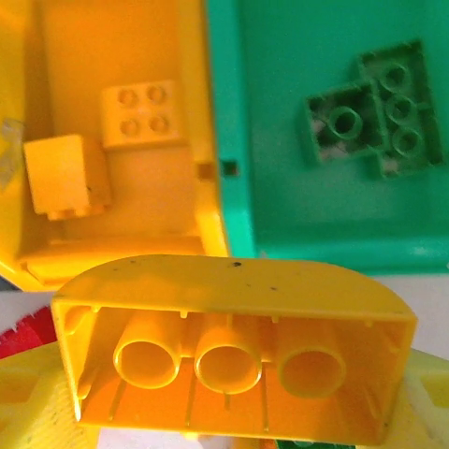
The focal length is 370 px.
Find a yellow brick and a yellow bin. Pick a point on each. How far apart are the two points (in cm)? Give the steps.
Yellow brick: pixel (67, 172), depth ≈ 19.2 cm
Yellow bin: pixel (92, 84), depth ≈ 21.9 cm
Gap across the image ≈ 5.6 cm
Depth gap = 21.9 - 19.2 = 2.7 cm
Distance = √(gap across the image² + depth gap²) = √(5.6² + 2.7²) = 6.2 cm
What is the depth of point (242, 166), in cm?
13.7
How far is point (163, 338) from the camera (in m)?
0.07
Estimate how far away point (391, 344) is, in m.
0.07
